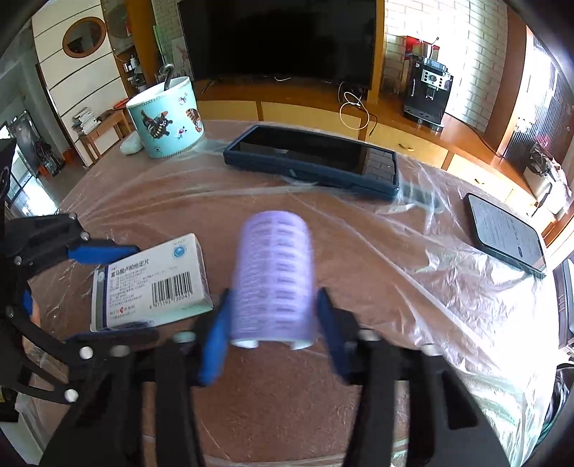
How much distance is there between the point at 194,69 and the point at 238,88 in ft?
1.37

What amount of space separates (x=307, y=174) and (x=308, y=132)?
0.207 ft

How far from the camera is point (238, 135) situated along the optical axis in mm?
231

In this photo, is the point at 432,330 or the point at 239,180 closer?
the point at 432,330

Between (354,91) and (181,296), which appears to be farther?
(354,91)

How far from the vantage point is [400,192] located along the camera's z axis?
165 millimetres

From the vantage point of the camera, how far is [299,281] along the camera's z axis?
0.324 feet

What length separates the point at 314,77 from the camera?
3.248 feet

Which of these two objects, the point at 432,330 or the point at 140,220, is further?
the point at 140,220

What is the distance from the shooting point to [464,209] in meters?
0.15

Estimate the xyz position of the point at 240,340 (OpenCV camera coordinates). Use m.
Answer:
(-0.016, 0.044, 0.090)

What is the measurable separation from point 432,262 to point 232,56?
1523mm

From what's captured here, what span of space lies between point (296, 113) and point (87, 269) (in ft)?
3.71

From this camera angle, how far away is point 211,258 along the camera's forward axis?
145 mm

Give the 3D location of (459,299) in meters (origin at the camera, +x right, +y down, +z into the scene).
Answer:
(0.128, 0.040, 0.110)

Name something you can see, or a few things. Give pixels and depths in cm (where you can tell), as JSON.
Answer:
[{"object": "dark television", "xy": [280, 39]}, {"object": "black coffee machine", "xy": [428, 93], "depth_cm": 67.6}, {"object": "spoon", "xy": [169, 72], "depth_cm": 14.3}, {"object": "lilac hair roller", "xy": [274, 272], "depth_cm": 9.8}, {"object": "turquoise patterned mug", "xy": [165, 119], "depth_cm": 18.9}, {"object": "dark blue case", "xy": [312, 165], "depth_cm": 16.8}]

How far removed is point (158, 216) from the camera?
0.17 m

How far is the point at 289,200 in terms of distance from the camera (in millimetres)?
167
